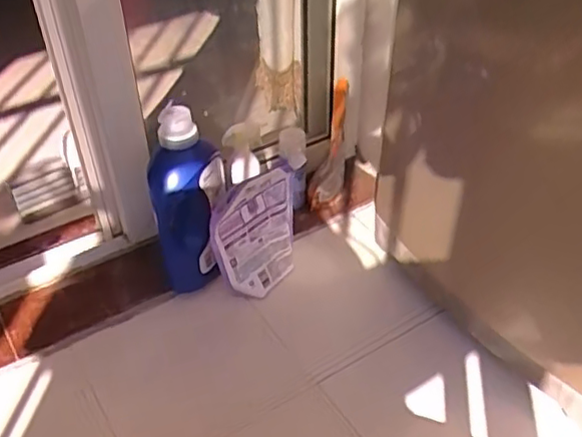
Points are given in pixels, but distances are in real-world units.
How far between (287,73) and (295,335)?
616 mm

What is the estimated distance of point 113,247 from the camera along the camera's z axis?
1.18 metres

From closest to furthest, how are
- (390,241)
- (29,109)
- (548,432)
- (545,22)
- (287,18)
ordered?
(548,432) < (545,22) < (390,241) < (287,18) < (29,109)

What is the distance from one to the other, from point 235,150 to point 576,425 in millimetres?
696

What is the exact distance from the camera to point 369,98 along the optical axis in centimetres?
129.3

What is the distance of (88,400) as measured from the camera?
1.01 meters

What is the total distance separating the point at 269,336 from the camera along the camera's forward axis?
107.1cm

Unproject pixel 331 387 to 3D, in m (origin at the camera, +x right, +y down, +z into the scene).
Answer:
(0.063, 0.266, 0.996)

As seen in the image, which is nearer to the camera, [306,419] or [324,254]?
[306,419]

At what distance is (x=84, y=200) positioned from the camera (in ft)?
4.11

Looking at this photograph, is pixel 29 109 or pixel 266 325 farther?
pixel 29 109

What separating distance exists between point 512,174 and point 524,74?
21.5cm

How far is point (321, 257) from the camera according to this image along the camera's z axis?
3.994 ft

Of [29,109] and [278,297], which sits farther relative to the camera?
[29,109]

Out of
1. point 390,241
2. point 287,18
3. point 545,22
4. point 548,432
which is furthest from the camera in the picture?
point 287,18

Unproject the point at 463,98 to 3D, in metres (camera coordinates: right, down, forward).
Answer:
(0.315, -0.219, 1.156)

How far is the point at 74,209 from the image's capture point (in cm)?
125.2

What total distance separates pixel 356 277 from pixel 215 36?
3.363 ft

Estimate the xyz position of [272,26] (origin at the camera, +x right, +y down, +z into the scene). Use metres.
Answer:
(-0.037, -0.396, 1.304)

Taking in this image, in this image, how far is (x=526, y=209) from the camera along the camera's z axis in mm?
1277

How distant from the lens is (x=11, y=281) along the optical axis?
43.04 inches

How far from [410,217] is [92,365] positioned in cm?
58.0

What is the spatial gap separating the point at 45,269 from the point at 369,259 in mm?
593
